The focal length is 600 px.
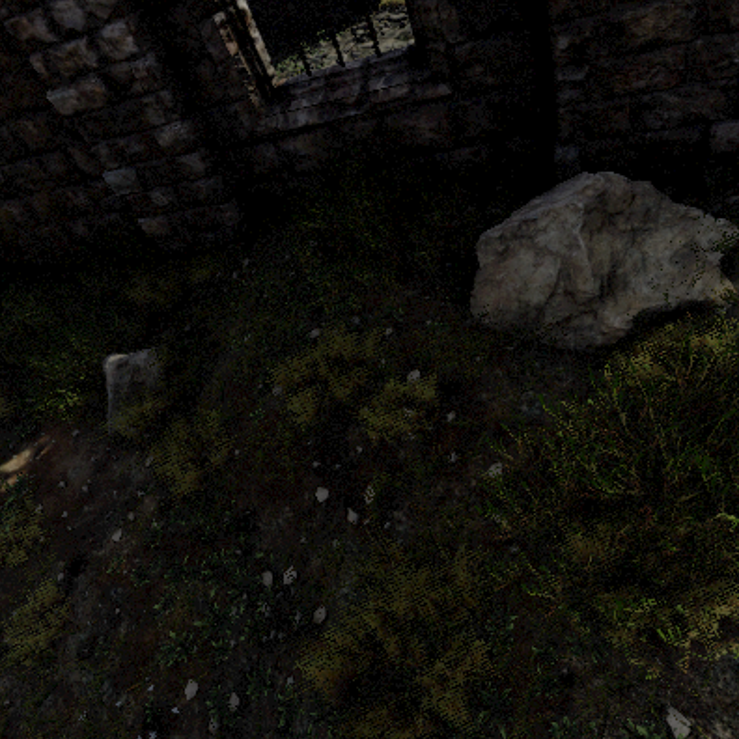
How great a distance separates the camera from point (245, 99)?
18.7ft

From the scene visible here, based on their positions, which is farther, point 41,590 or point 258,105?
point 258,105

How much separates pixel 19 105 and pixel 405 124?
431 centimetres

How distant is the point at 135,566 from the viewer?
5088 millimetres

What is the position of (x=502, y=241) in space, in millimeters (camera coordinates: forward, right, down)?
(4683, 1002, -993)

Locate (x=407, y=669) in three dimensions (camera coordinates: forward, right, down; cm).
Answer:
(366, 21, 176)

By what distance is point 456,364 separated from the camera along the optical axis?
4.58 metres

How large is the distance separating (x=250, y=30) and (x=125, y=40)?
1155 mm

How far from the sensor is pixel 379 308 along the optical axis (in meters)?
5.32

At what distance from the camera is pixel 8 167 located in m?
6.94

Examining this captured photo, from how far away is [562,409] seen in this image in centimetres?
418

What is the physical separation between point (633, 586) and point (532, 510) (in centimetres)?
60

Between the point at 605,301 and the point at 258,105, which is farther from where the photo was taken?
the point at 258,105

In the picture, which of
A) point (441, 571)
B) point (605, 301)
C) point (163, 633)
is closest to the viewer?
point (441, 571)

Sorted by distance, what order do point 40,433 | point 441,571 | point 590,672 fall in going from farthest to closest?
1. point 40,433
2. point 441,571
3. point 590,672

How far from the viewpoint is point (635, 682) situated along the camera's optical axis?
3.24 m

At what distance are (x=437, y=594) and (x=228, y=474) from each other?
2274mm

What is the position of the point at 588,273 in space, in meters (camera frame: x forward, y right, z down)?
(4.34, 1.51, -0.68)

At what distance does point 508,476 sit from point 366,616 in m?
1.22

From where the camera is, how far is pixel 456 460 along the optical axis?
13.9 feet

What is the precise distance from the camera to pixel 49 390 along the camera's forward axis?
659 cm

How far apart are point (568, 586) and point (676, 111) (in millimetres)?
3631

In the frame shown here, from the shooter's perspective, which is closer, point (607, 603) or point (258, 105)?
point (607, 603)
